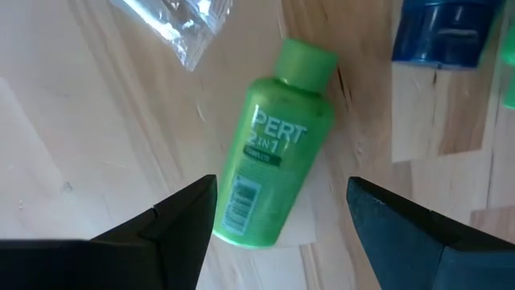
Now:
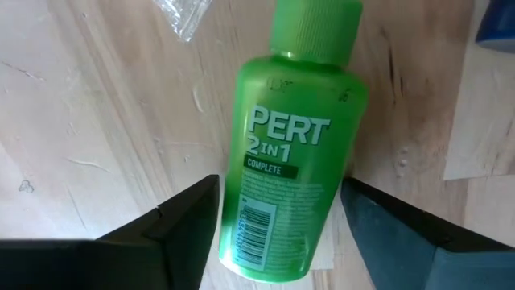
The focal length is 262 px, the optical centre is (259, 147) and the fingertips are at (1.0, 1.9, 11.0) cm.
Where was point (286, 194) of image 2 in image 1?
[270, 176]
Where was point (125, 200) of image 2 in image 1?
[143, 191]
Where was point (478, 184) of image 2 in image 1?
[418, 164]
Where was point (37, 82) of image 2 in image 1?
[75, 102]
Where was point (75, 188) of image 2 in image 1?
[104, 184]
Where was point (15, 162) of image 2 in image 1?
[57, 167]
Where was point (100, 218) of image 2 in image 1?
[123, 207]
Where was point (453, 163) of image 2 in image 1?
[397, 150]
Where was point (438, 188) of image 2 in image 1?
[389, 169]
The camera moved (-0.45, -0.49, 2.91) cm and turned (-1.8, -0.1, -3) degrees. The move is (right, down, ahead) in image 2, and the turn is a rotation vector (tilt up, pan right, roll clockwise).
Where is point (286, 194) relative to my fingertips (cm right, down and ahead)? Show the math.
Match in image 1: (270, 176)
Lens distortion: small
Corrected for the turn = (270, 176) rotated by (1.8, 0.1, 3) degrees = (269, 168)
Shift in y = 168 - 194 = -26 px
Pixels from centre = 168 - 147 = 21 px
Depth = (focal length · move down - pixels from centre · move ahead) / shift = (262 · (-0.49) - 21 · 2.91) / (-26) = (-128.38 - 61.11) / (-26) = -189.49 / (-26) = 7.3 cm
Right of the camera = (x - centre x) · depth / focal length = (286 - 259) · 7.3 / 262 = 0.8 cm
Down from the camera = (y - centre y) · depth / focal length = (194 - 147) · 7.3 / 262 = 1.3 cm
Offset = (right, down, depth) - fingertips = (0.8, 1.3, 7.3) - (1.0, 1.9, 11.0) = (-0.2, -0.6, -3.7) cm
Is that point where the fingertips would close? no
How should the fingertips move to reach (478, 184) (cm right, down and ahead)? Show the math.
Match in image 1: (418, 164)
Lens distortion: small
Corrected for the turn = (418, 164) rotated by (1.8, 0.1, 3) degrees = (417, 164)
Shift in x = 417 - 478 = -61 px
Pixels from centre = 417 - 259 = 158 px
Depth = (focal length · move right - pixels from centre · move ahead) / shift = (262 · (-0.45) - 158 · 2.91) / (-61) = (-117.9 - 459.78) / (-61) = -577.68 / (-61) = 9.5 cm
Right of the camera ≈ 8.1 cm
Down from the camera ≈ 1.3 cm
Offset = (right, down, depth) - fingertips = (8.1, 1.3, 9.5) - (1.0, 1.9, 11.0) = (7.1, -0.6, -1.5) cm
Is that point where the fingertips would close? no
